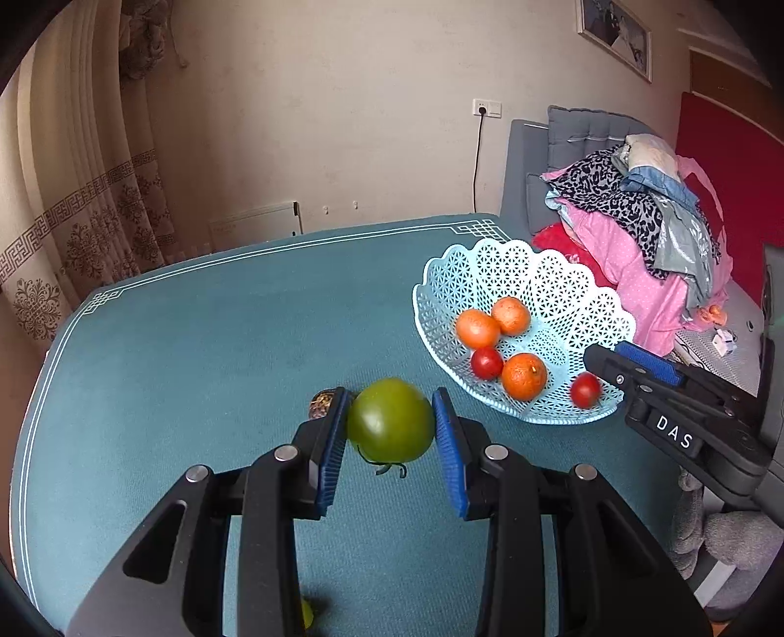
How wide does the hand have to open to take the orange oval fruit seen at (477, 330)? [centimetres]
4.0 cm

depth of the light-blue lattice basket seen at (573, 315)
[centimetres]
28.3 cm

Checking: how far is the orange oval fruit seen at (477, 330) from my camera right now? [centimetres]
25.2 cm

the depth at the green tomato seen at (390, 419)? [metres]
0.103 m

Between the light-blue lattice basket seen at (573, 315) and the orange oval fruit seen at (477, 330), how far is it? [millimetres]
128 mm

